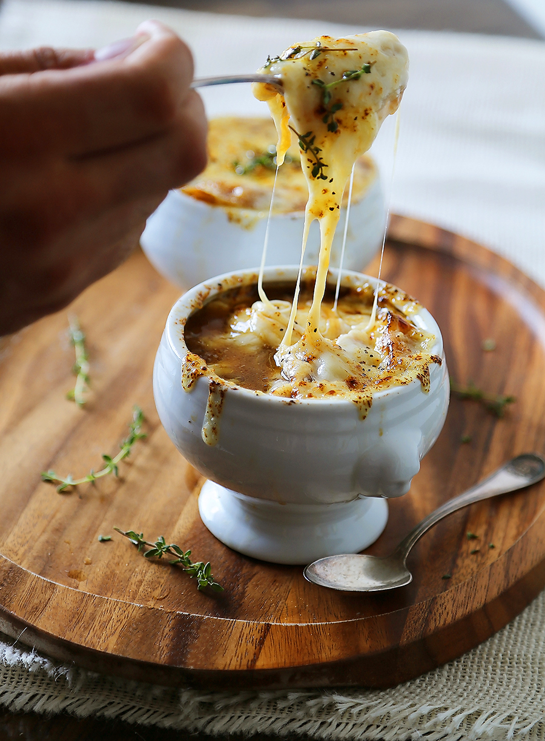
Seen from the camera, the melted cheese located at <330, 141> lies further off than point <82, 199> by about 6.2 centimetres.
Seen from the camera, point <211, 246> lies further off than the spoon bowl located at <359, 573> by about 12.7 centimetres.
The distance from the camera to the fresh thyme sprig located at <178, 558> comes out to 47.6 centimetres.
The photo places point <141, 617> at a depth of 43.9 centimetres.
Measured from the camera, point <221, 517> is 49.0 centimetres away.
A string stretched from the fresh thyme sprig located at <178, 558> to the spoon bowl located at <359, 573> would measure 7.4 centimetres.
